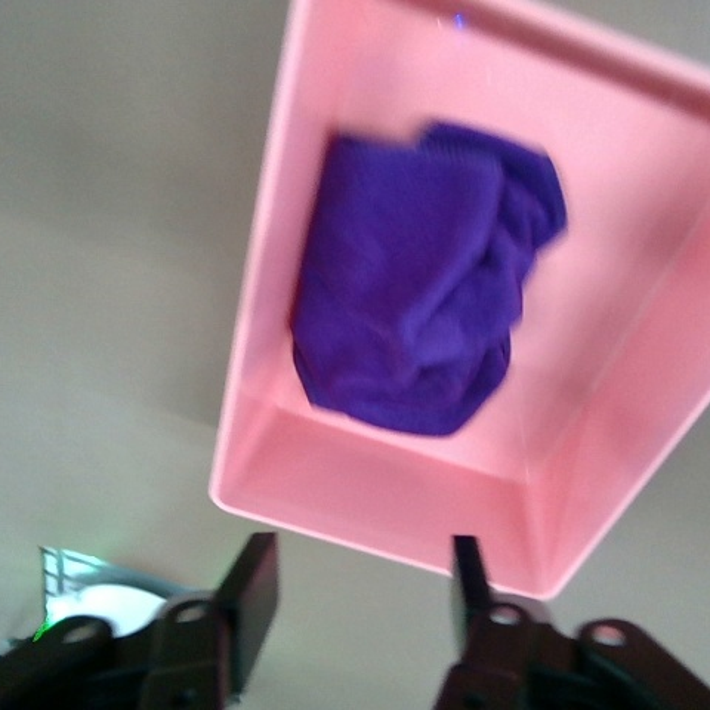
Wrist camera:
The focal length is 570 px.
The cloth @ x=417, y=311 width? No need to be exact.
around 6 in
Measure the cloth @ x=417, y=311 to the bin @ x=374, y=505, straight line. No need to be exact.
around 6 in
